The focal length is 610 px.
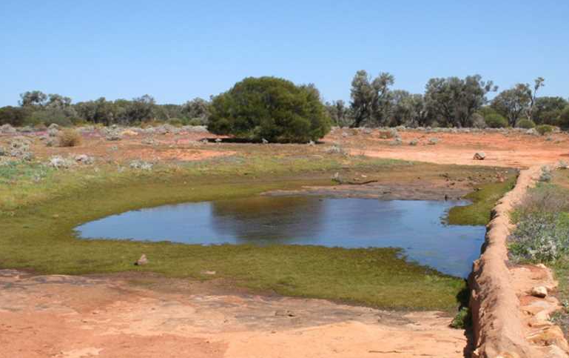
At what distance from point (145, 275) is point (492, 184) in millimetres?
20179

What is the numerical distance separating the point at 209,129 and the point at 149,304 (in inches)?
1509

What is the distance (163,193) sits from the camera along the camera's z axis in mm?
26086

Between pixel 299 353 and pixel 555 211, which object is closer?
pixel 299 353

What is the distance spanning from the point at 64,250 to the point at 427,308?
9.27m

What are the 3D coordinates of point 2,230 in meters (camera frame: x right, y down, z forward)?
(-8.11, 1.49, 17.35)

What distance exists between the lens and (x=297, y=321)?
9.32m

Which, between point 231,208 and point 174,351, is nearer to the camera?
point 174,351

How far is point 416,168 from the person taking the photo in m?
35.5

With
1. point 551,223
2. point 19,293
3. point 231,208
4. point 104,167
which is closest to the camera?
point 19,293

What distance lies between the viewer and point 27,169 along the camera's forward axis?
1037 inches

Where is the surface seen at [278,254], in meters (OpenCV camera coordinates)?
(-0.14, 1.81, 14.60)

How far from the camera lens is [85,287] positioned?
11.5 meters

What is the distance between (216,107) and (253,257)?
35.0m

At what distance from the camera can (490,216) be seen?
1822 centimetres

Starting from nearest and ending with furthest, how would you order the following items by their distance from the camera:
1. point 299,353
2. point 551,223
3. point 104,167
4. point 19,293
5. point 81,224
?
point 299,353
point 19,293
point 551,223
point 81,224
point 104,167

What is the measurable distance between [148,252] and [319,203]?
9971 millimetres

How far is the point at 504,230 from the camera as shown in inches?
545

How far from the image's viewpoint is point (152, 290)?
37.5ft

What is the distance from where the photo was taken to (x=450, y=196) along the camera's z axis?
82.7ft

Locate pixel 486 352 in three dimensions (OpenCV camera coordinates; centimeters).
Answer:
(218, 187, 663)

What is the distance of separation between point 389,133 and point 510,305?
4928 centimetres
